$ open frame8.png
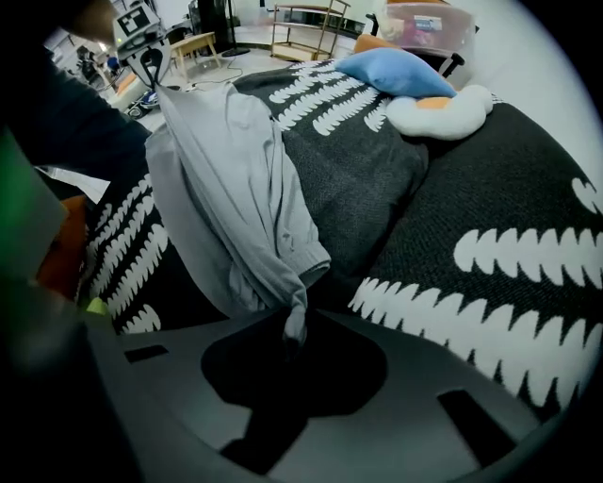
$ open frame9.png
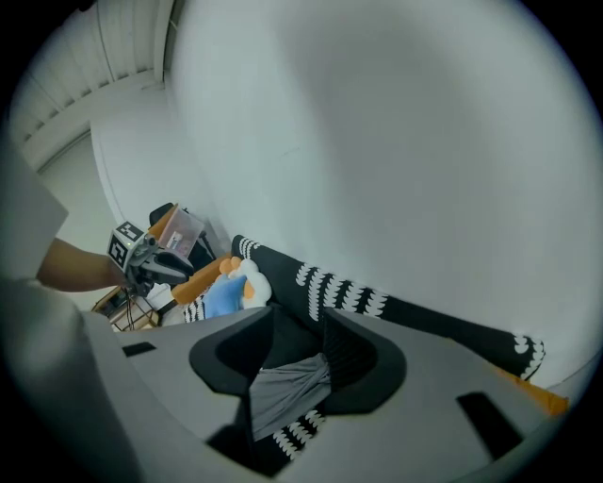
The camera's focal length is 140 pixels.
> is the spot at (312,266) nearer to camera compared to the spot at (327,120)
nope
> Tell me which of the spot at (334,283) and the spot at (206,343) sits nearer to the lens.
the spot at (206,343)
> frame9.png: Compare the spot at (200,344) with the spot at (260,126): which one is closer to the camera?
the spot at (200,344)
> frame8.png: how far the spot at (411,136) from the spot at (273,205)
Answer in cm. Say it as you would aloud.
thirty-three centimetres
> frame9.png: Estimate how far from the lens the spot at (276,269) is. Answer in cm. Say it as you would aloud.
sixty-one centimetres
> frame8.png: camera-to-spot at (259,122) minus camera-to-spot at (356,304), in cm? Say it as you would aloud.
four centimetres
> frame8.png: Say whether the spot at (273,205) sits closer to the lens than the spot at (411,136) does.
yep
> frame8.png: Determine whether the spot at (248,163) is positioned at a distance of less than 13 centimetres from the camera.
nope
